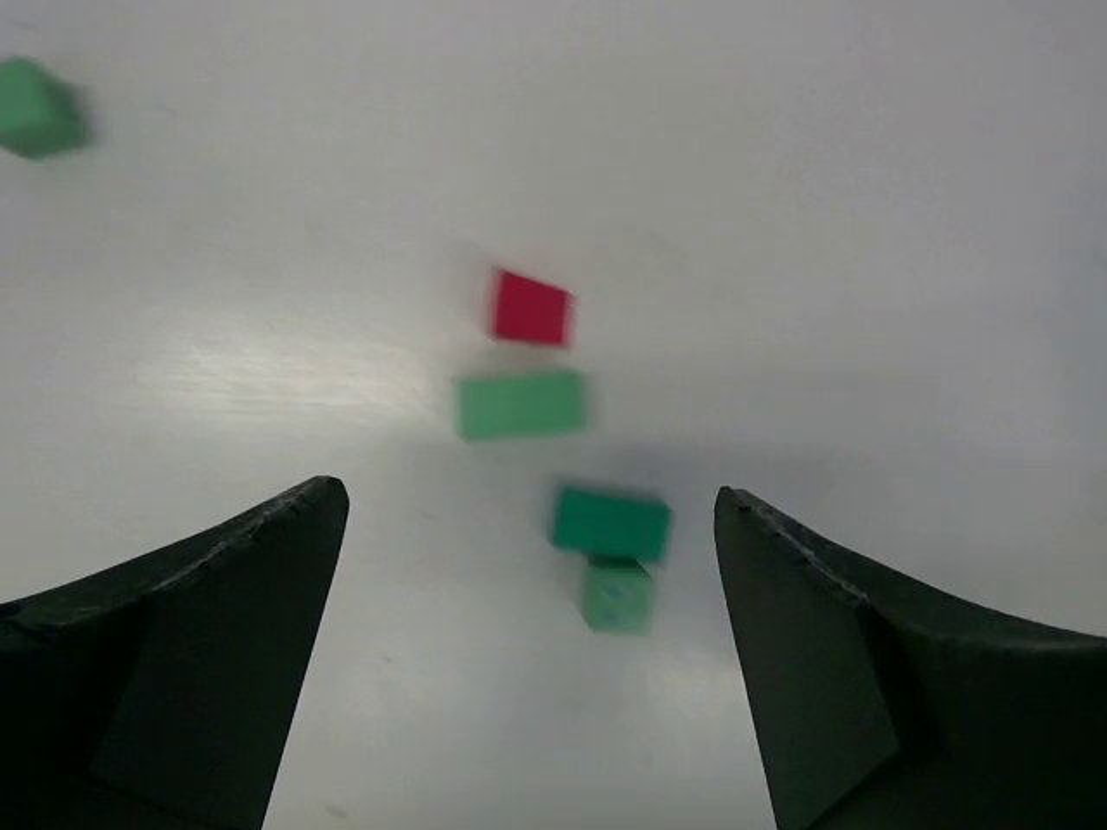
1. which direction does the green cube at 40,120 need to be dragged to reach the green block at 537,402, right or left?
right
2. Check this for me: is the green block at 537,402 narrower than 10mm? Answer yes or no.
no
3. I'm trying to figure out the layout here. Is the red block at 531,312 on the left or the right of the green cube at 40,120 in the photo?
right
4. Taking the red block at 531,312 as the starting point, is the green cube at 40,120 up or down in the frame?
up
